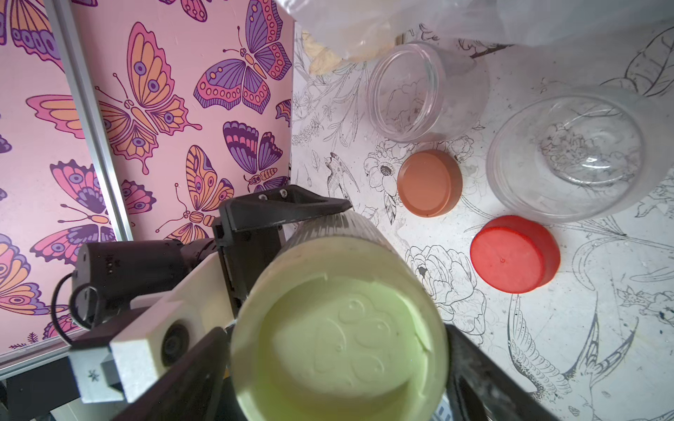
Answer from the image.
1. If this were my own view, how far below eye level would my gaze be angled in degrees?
About 35 deg
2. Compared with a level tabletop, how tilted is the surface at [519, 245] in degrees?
About 3 deg
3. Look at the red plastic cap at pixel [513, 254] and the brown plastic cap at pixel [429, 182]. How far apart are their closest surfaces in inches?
About 1.8 in
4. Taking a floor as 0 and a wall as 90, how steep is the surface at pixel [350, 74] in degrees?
About 0 deg
